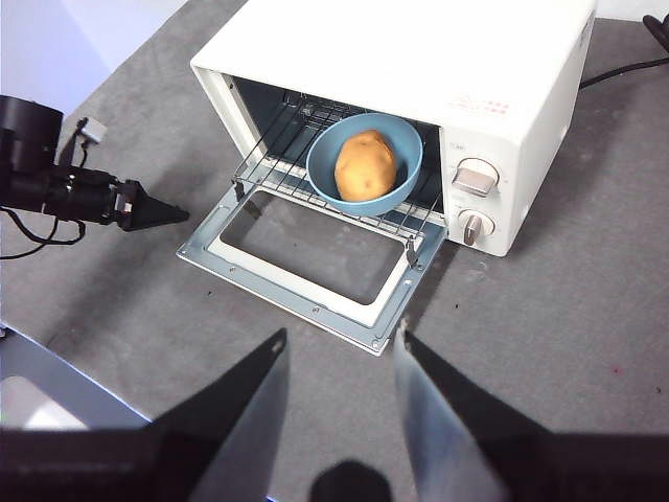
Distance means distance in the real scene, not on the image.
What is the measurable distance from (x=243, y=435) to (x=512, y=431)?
1.87 inches

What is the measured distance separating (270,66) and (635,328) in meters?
0.443

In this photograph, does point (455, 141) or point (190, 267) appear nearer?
point (455, 141)

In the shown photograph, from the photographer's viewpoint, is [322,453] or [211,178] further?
[211,178]

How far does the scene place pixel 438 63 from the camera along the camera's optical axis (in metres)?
0.422

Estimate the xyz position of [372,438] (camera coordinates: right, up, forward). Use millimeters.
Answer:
(29, -186, 463)

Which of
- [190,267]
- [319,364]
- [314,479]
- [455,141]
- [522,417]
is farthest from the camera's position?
[190,267]

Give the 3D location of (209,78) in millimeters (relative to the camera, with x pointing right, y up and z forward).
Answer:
(-146, 186, 518)

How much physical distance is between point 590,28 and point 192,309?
527 mm

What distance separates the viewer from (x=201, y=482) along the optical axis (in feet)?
0.224

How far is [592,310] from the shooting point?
1.582ft

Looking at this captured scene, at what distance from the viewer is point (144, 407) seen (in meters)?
0.529

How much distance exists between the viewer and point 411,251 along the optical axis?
1.694 feet

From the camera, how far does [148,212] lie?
562 millimetres

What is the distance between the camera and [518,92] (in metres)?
0.383

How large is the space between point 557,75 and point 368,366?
32.8cm

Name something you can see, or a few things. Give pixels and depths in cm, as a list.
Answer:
- blue bowl (326, 160): 51.4 cm
- oven (418, 72): 42.0 cm

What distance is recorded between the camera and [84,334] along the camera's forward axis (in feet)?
1.969
